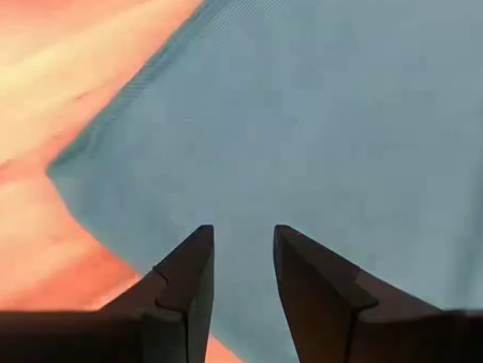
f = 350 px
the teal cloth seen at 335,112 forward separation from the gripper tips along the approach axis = 8.3 centimetres
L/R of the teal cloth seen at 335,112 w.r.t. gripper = right
